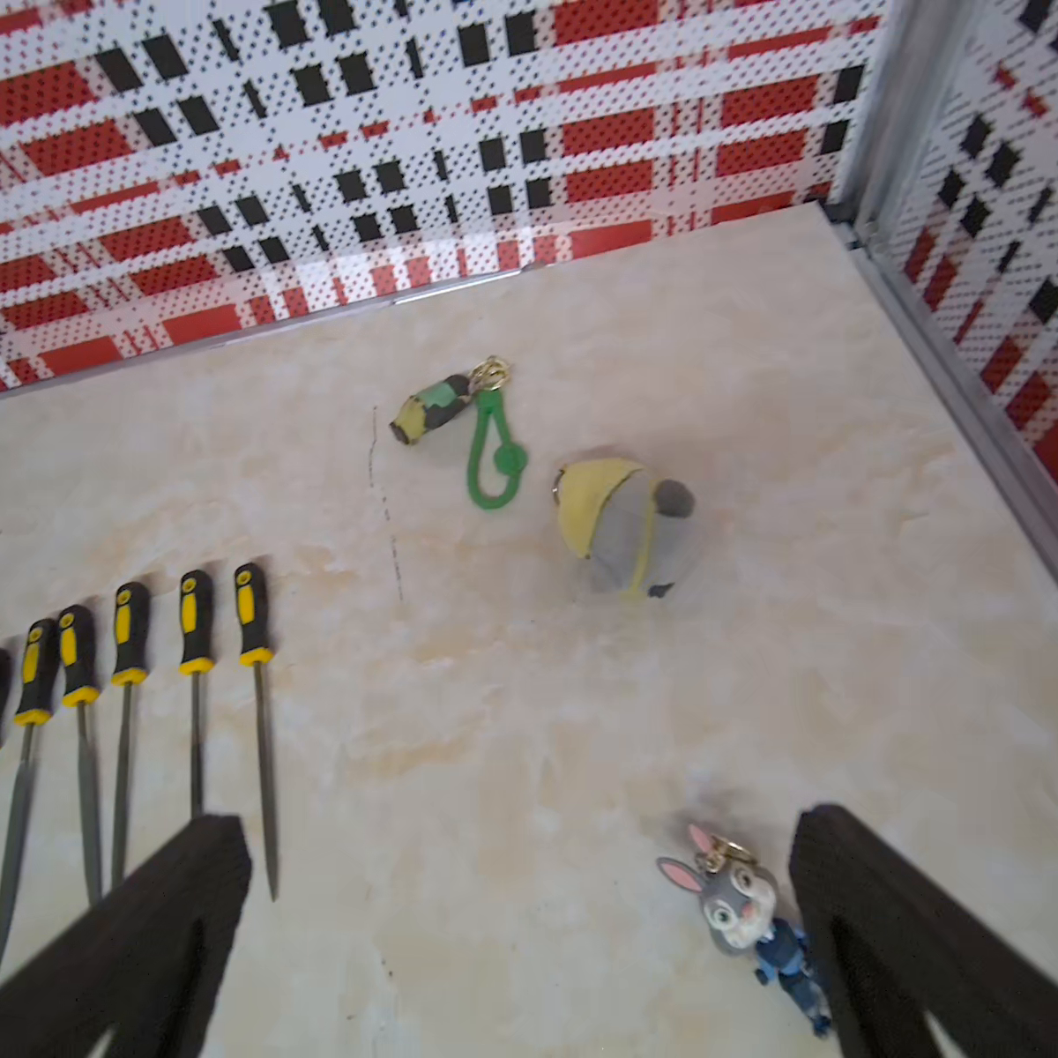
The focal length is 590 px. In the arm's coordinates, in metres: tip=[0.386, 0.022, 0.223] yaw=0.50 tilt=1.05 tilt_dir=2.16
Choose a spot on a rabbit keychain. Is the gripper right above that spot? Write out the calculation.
Rabbit keychain: at (726, 875)
Spot straight below the gripper: (584, 908)
Error right in the image ≈ 0.062 m
Error up in the image ≈ 0.011 m
Image right, in the arm's axes = (cos(yaw), sin(yaw)) = (cos(0.50), sin(0.50)) = (0.878, 0.479)
Image up, in the arm's axes = (-sin(yaw), cos(yaw)) = (-0.479, 0.878)
Move = error right × image right + error up × image up = 0.062 × (0.878, 0.479) + 0.011 × (-0.479, 0.878) = (0.049, 0.039) m
Target = tip + move = (0.386, 0.022) + (0.049, 0.039) = (0.435, 0.061) m
Distance to move = √(0.049² + 0.039²) = 0.063 m
Lined up (within 0.02 m)? 0.063 ≥ 0.02, so no
